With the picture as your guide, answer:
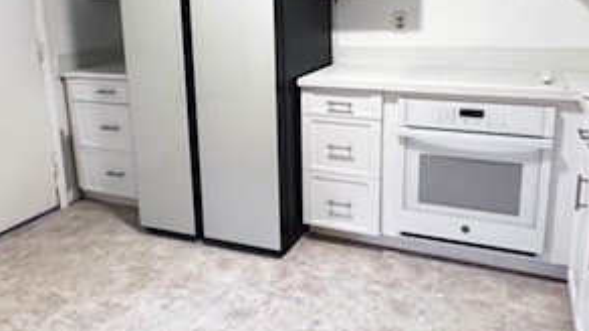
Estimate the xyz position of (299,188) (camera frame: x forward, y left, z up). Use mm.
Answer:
(2834, -24, -113)

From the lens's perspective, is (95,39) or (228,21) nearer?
(228,21)

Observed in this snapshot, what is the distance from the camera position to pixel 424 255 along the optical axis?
2.73 meters

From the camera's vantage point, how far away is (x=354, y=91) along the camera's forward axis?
2560 millimetres

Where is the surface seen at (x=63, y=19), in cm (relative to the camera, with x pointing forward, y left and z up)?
(321, 148, 94)

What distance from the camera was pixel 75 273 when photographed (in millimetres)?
2654

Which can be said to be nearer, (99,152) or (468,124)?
(468,124)

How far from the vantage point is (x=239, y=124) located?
2.62m

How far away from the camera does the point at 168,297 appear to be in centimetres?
244

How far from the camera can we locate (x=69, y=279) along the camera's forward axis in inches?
102

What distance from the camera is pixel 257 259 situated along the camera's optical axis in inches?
109

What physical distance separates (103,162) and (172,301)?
4.33ft

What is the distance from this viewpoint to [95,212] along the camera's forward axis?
3353 mm

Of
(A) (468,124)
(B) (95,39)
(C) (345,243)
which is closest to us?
(A) (468,124)

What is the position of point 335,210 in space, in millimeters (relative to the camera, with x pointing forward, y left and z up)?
(2805, -216, -228)

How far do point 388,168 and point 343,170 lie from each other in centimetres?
24

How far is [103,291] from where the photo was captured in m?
2.50

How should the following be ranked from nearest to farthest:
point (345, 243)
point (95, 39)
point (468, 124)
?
1. point (468, 124)
2. point (345, 243)
3. point (95, 39)

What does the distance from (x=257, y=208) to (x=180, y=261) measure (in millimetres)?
489

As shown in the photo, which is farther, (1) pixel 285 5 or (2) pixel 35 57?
(2) pixel 35 57

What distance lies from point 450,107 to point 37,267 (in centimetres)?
221

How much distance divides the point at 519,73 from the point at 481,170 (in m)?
0.57

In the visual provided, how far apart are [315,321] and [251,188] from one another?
0.76m
